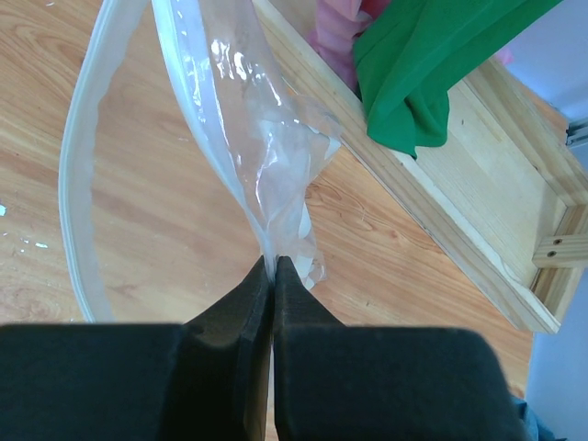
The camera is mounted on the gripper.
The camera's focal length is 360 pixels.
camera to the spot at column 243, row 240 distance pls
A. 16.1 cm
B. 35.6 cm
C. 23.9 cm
B

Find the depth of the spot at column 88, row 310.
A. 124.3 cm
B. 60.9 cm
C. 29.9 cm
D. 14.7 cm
C

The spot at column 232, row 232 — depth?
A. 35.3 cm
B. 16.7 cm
A

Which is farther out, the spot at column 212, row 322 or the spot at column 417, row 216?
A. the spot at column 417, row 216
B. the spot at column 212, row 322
A

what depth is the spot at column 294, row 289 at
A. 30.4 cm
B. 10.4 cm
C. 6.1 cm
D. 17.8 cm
B

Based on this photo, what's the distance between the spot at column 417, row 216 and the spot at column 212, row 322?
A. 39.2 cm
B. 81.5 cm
A

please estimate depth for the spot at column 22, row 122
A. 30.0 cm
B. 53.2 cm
A

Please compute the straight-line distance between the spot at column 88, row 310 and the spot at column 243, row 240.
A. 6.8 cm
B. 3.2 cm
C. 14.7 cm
C

